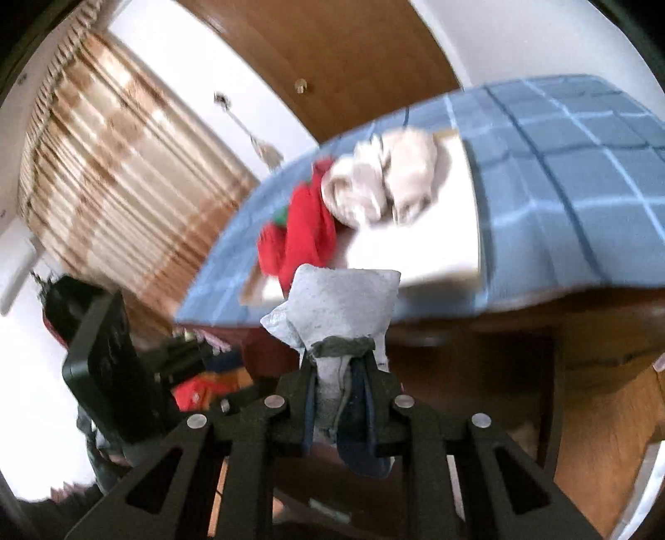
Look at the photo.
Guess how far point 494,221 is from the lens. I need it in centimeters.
20.1
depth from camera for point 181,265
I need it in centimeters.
173.4
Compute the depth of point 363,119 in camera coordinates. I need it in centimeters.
117.5
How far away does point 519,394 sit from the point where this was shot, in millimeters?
216
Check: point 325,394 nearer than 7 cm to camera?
no
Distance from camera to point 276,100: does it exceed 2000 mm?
no
